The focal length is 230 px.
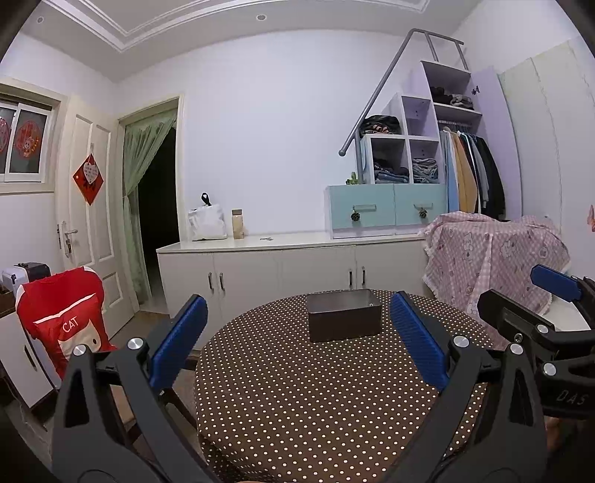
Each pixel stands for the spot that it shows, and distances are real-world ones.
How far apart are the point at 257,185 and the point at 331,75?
1048 millimetres

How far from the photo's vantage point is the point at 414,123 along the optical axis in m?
1.367

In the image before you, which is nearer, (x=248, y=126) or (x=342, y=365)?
(x=342, y=365)

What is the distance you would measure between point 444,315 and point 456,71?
1740 mm

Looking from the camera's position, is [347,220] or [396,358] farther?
[347,220]

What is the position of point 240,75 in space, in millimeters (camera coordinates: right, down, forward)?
(-478, -1264, 1531)

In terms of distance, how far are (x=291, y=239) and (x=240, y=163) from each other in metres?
0.696

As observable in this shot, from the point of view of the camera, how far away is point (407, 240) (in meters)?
1.127

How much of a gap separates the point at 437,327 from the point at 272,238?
1.362 metres

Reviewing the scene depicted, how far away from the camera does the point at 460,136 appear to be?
113.3 centimetres

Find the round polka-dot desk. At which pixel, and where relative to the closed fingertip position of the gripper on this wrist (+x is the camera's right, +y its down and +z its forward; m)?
(298, 401), offset (-0.001, 0.199, 0.119)

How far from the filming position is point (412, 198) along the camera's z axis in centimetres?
119.6

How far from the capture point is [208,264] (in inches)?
46.47

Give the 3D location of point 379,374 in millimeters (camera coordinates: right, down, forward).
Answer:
(123, 222, 288)

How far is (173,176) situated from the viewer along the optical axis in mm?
1895

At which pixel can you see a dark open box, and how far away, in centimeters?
(344, 315), 39.8 centimeters

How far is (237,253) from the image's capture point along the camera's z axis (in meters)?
1.169

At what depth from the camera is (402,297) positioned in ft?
0.324

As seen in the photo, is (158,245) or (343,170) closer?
(343,170)
